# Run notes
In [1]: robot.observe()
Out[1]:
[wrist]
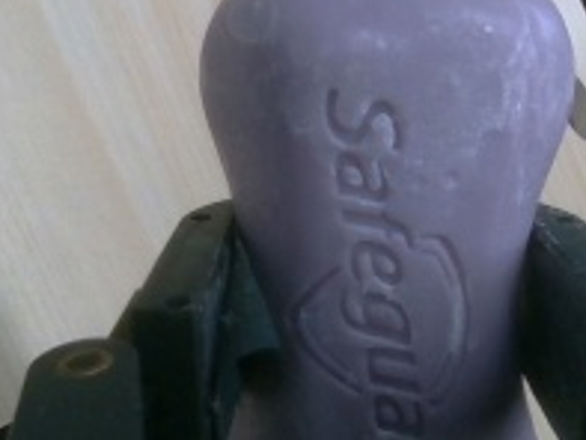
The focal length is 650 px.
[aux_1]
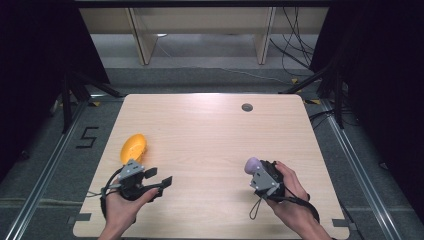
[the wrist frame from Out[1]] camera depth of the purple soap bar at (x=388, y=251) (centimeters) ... 7.5
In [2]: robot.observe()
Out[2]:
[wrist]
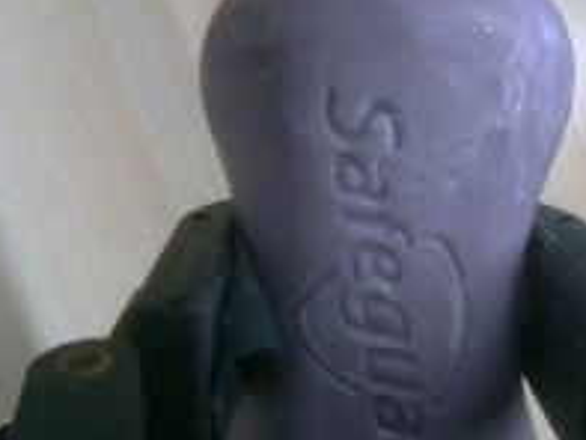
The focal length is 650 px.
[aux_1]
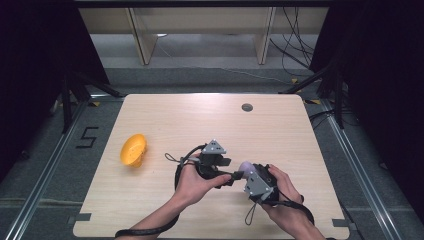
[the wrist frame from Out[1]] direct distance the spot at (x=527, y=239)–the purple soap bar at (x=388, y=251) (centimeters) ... 2.3
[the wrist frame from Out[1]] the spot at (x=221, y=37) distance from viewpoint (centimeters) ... 7.4
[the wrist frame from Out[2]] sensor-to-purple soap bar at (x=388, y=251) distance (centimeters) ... 7.5
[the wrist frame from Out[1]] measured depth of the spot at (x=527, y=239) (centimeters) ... 8.5
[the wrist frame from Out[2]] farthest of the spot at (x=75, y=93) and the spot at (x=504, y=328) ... spot at (x=75, y=93)
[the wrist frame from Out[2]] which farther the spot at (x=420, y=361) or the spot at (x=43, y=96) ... spot at (x=43, y=96)
